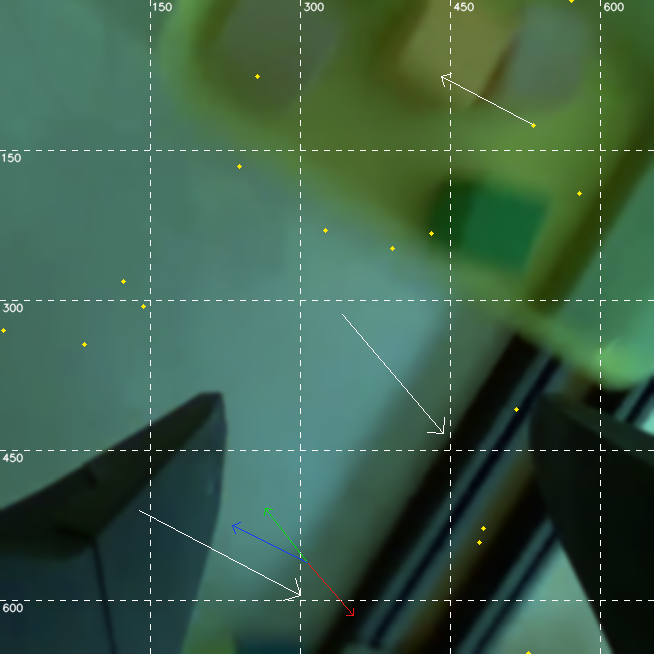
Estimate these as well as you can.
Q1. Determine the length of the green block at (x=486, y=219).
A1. 42 millimeters.

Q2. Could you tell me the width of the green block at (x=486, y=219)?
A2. 29 millimeters.

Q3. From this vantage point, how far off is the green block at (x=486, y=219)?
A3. 208 millimeters.

